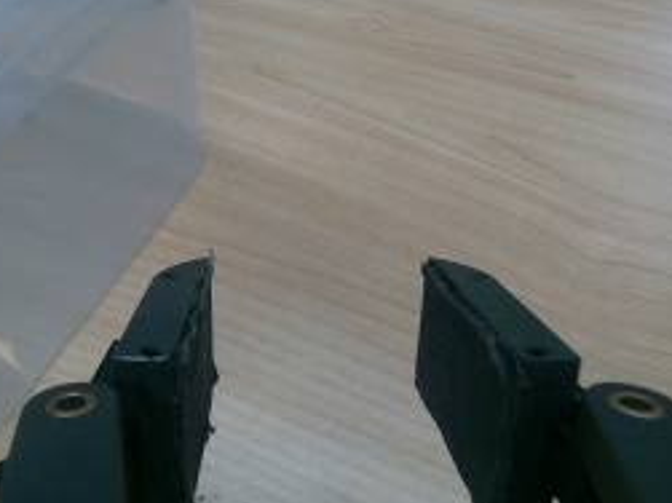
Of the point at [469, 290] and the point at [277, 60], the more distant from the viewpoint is the point at [277, 60].
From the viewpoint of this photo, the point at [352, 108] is 0.268 m away.
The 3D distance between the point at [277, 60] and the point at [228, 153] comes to 0.067 m.
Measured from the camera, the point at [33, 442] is 0.058 m away.
